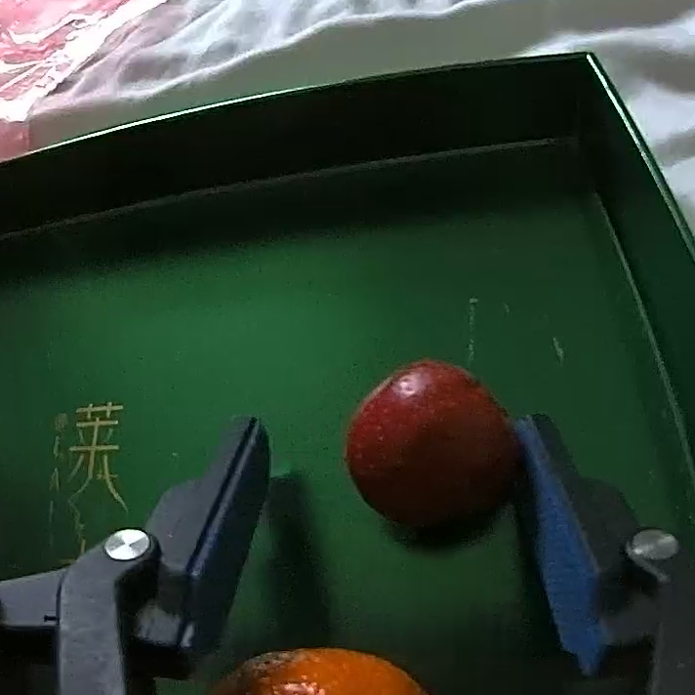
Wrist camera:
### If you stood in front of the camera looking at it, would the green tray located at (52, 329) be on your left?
No

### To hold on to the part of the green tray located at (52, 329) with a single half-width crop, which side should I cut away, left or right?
Right

